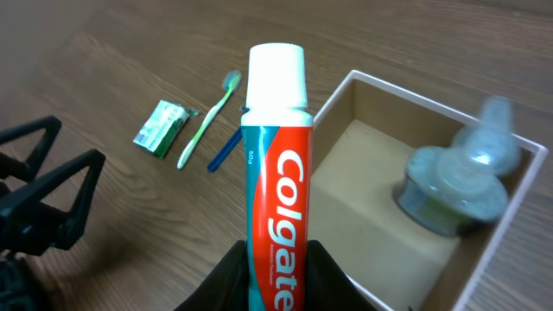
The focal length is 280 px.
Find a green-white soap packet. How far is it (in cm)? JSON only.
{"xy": [154, 138], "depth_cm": 44.2}
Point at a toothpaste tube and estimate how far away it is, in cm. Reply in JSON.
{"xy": [277, 121], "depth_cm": 7.8}
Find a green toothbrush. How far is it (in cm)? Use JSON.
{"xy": [231, 82], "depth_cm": 47.5}
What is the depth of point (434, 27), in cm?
43.5
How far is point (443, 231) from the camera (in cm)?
30.2
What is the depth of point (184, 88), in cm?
51.3
